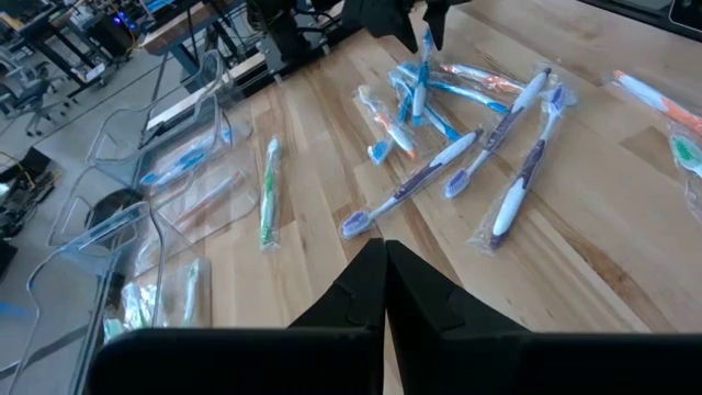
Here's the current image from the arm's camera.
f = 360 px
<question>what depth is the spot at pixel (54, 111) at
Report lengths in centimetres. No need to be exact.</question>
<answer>495 cm</answer>
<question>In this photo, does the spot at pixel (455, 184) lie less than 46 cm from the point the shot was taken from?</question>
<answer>yes</answer>
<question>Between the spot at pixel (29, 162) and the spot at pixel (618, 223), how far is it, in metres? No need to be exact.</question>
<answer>4.98 m</answer>
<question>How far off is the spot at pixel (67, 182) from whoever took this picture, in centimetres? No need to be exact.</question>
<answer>342 cm</answer>
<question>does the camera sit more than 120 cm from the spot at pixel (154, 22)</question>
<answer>yes</answer>
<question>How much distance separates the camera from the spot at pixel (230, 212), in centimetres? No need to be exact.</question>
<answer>49 cm</answer>
